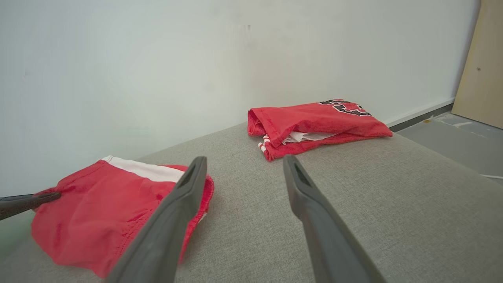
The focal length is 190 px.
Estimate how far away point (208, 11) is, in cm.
49.3
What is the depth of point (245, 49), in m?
0.55
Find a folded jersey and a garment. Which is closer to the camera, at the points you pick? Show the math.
Folded jersey: pixel (314, 122), depth ≈ 29.2 cm
Garment: pixel (98, 212), depth ≈ 23.4 cm
Comparison: 23.4 < 29.2
Closer: garment
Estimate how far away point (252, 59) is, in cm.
56.9
